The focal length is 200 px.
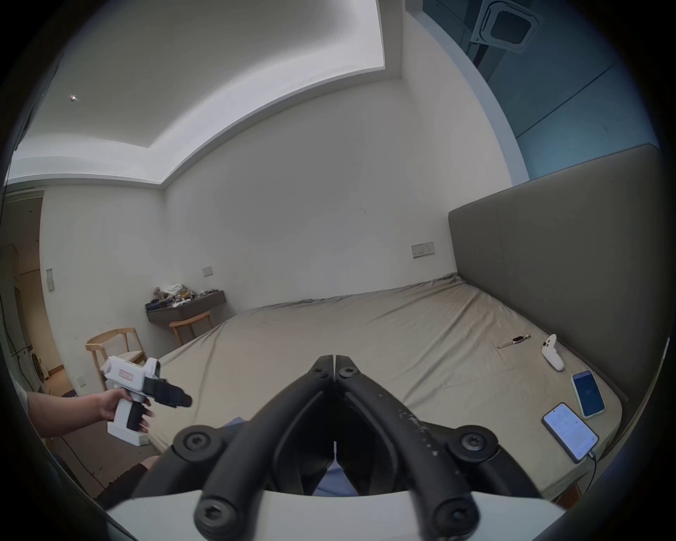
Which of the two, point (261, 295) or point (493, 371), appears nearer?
point (493, 371)

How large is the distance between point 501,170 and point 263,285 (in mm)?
1945

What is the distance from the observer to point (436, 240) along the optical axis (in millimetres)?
1414

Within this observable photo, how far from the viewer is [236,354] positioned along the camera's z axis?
88.8 cm

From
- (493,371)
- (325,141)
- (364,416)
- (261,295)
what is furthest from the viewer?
(261,295)

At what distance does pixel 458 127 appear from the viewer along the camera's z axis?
31.37 inches

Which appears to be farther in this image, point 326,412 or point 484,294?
point 484,294

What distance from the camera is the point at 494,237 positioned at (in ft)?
2.32

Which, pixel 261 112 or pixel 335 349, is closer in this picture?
pixel 335 349

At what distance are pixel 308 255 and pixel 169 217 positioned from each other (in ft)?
7.15

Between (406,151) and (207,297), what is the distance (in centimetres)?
226.3

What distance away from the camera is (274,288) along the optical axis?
1792 millimetres

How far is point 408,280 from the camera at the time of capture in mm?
1513

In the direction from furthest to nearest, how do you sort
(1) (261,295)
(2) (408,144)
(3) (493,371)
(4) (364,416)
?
1. (1) (261,295)
2. (2) (408,144)
3. (3) (493,371)
4. (4) (364,416)

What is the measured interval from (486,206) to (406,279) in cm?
88.4

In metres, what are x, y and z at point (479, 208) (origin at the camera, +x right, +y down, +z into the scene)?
(0.694, -0.309, 0.796)

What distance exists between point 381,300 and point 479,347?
808 mm

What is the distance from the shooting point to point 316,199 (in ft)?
5.16

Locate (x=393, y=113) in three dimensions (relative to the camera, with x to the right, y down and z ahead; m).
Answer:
(0.466, -1.327, 1.308)

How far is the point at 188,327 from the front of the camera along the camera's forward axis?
64.56 inches

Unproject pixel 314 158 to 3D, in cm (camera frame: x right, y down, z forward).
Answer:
(-20.4, -95.7, 151.9)

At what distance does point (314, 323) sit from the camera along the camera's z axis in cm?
115.4

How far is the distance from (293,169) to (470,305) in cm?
165.7
